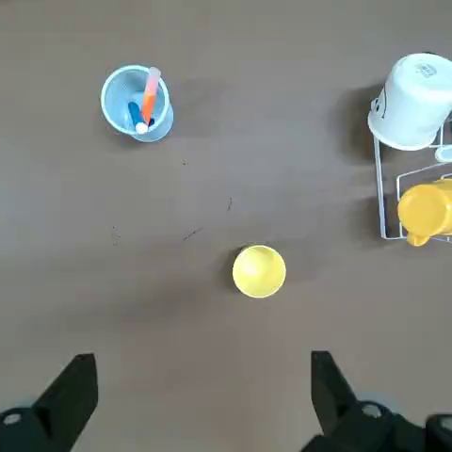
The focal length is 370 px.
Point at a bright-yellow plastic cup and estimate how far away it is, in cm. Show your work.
Position in the image: (258, 268)
Endpoints: (259, 245), (259, 298)
Apparent size = 298 - 245 = 53 px
Physical size ≈ 7.6 cm
Depth = focal length × physical size / apparent size = 370 × 7.6 / 53 = 53.1 cm
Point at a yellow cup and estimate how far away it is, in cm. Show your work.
Position in the image: (438, 207)
Endpoints: (430, 184), (446, 235)
Apparent size = √((446 - 430)² + (235 - 184)²) = 53 px
Physical size ≈ 6.7 cm
Depth = focal length × physical size / apparent size = 370 × 6.7 / 53 = 46.8 cm
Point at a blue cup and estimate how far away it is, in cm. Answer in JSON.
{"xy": [124, 85], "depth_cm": 50.8}
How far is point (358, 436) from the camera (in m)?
0.09
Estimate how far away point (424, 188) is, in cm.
44.9
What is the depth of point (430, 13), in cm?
56.4
